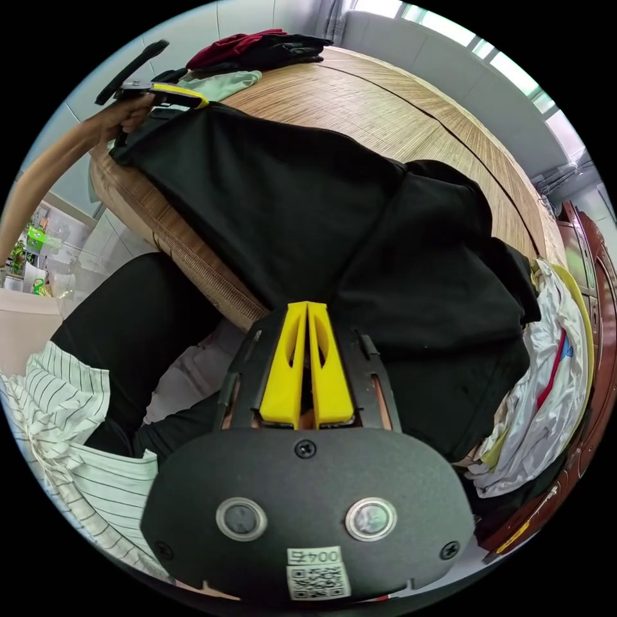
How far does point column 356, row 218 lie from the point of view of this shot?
Approximately 206 mm
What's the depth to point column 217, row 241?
Approximately 186 mm
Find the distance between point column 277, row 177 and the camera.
Approximately 202 mm
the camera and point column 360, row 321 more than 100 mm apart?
Yes
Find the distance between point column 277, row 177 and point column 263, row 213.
Approximately 65 mm
